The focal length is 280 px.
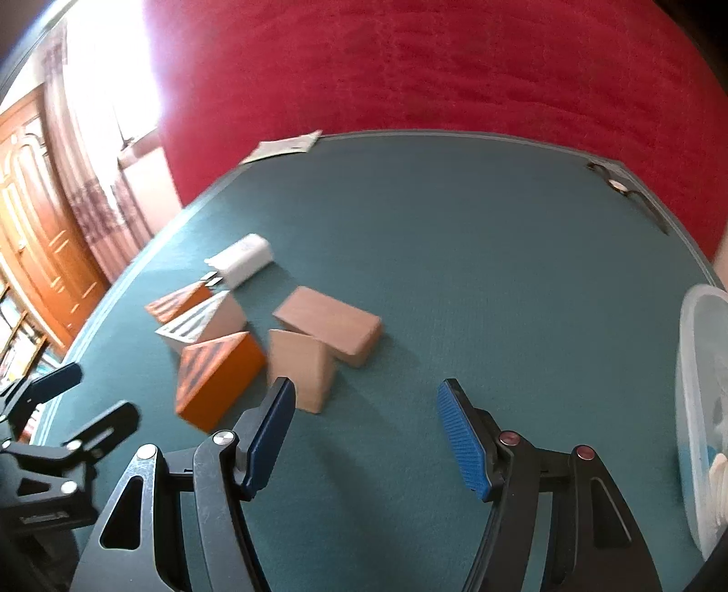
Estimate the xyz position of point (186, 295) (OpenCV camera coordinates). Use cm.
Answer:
(-12.0, -0.9, 16.2)

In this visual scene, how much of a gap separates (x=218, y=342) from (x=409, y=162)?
30.8 centimetres

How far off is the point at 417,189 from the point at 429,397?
218 millimetres

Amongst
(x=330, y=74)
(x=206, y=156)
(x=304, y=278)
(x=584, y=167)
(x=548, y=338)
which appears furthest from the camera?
(x=206, y=156)

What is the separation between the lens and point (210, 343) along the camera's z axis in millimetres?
131

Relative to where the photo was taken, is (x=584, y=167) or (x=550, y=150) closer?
(x=584, y=167)

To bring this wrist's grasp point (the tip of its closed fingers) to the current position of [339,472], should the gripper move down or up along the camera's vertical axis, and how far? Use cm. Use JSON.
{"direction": "down", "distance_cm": 3.6}

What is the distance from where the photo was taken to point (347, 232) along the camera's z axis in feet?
0.75

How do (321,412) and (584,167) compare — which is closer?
(321,412)

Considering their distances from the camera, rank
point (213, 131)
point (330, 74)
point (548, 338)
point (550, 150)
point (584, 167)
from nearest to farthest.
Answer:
point (548, 338), point (584, 167), point (550, 150), point (330, 74), point (213, 131)

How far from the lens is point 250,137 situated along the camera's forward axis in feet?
1.75

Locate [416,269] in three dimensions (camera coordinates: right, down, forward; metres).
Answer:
(0.035, -0.027, 0.188)

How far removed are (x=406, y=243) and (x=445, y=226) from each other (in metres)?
0.04

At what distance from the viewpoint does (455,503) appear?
0.305 ft

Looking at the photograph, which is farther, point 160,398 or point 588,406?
point 160,398

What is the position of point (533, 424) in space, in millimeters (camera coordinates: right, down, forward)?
(80, 54, 108)

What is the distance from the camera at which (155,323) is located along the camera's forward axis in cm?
19.4

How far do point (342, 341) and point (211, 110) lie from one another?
2.376ft

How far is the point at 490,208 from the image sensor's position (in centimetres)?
23.0

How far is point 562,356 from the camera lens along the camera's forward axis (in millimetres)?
127

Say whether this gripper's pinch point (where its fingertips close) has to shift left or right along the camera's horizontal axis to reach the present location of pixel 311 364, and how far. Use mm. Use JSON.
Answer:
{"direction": "left", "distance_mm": 26}

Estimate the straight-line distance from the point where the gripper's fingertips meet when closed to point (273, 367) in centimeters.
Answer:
4.9

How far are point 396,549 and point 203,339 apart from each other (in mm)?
143

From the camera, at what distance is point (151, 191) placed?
1195 mm

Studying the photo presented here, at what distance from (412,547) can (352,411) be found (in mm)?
71

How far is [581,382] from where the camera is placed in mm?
114

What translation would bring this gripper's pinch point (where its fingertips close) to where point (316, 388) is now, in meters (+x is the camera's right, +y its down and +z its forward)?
(-0.024, 0.001, 0.000)
